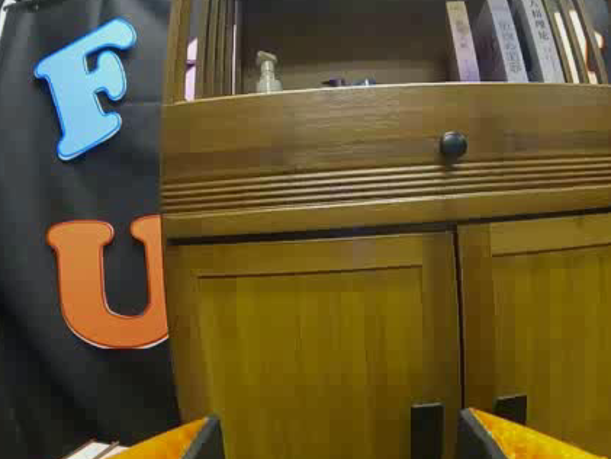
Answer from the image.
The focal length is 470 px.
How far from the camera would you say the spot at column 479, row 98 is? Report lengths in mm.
I'd estimate 406 mm.

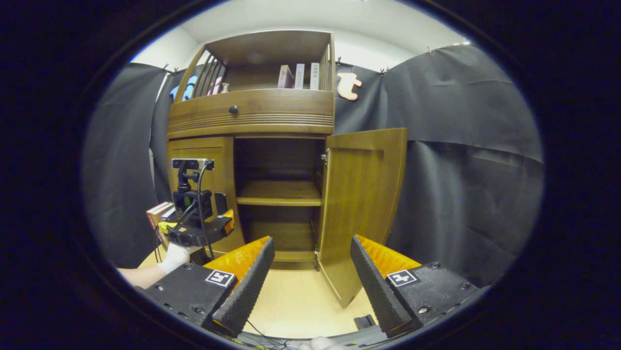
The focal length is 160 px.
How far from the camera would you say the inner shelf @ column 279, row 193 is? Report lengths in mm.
I'd estimate 552 mm.

